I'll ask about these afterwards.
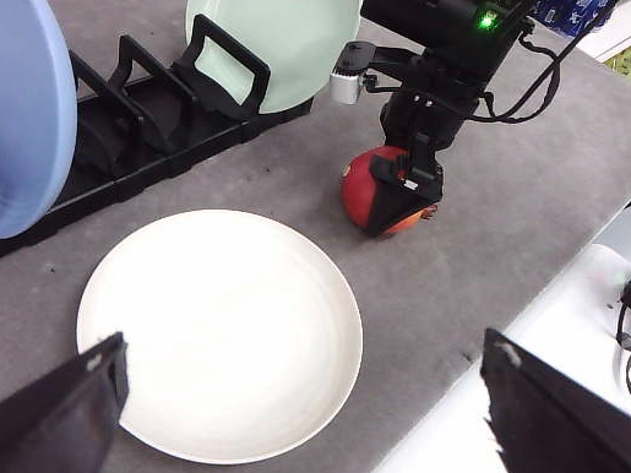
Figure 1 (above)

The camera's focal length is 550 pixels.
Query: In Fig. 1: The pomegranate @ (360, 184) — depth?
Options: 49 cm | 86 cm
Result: 49 cm
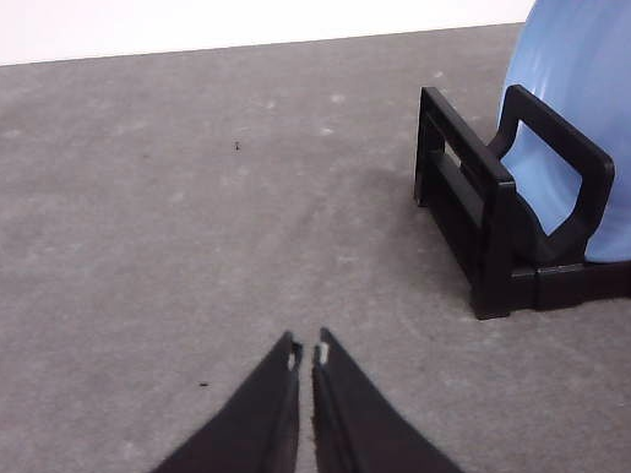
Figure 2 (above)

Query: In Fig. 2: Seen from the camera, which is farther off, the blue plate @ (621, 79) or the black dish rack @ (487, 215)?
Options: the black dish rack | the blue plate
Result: the blue plate
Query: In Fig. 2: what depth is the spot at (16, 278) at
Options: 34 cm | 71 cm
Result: 34 cm
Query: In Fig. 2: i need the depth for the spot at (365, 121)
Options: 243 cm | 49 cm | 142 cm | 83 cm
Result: 49 cm
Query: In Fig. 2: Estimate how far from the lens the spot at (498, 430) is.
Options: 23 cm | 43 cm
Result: 23 cm
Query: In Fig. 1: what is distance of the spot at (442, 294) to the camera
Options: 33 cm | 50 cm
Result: 50 cm
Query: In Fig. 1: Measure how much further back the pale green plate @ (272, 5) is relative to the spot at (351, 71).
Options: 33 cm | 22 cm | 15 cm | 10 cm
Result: 15 cm
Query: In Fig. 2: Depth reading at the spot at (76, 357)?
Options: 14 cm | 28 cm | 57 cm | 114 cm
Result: 28 cm
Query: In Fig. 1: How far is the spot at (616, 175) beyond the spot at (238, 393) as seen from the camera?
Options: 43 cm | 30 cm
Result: 30 cm
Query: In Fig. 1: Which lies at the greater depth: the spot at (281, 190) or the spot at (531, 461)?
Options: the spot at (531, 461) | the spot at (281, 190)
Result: the spot at (281, 190)
